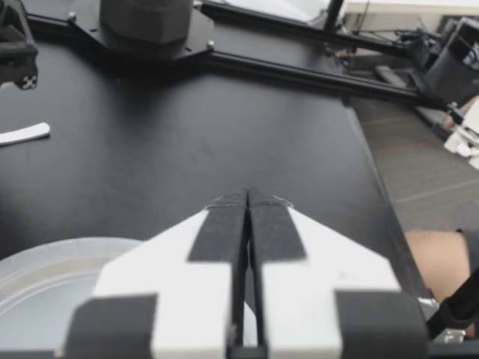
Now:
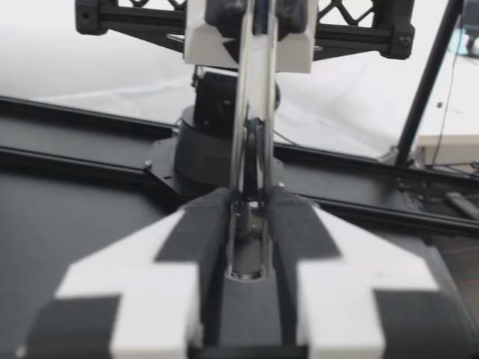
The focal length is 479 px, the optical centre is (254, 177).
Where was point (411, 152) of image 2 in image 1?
[339, 16]
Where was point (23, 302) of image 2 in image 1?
out of view
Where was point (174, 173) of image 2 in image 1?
[100, 26]
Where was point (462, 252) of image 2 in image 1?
[382, 122]
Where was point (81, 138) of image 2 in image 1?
out of view
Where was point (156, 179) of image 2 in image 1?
[82, 32]
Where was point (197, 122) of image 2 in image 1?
out of view
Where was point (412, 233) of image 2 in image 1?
[333, 94]
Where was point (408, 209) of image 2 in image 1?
[332, 72]
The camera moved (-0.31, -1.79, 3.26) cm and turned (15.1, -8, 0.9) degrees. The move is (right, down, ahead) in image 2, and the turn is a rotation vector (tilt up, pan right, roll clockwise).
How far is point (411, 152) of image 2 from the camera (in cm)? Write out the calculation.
In image 1: (339, 16)
Lens distortion: small
Without the rotation = (339, 16) rotated by (-15.1, 8, -0.9) degrees = (403, 143)
Parallax in y = 143 − 152 = -9 px, too small to triangulate
Estimated depth ≈ 82.8 cm
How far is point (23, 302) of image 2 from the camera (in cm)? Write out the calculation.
In image 1: out of view, so can't triangulate
Estimated depth ≈ 44.9 cm
